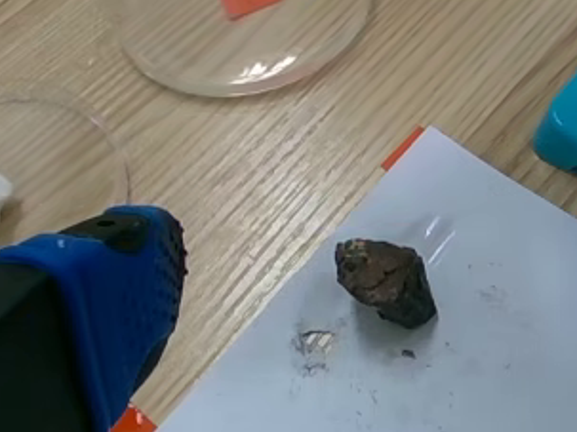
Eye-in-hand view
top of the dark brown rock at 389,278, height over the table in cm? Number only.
2.2
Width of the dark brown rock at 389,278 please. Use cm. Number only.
2.2
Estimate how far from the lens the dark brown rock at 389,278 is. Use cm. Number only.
18.3
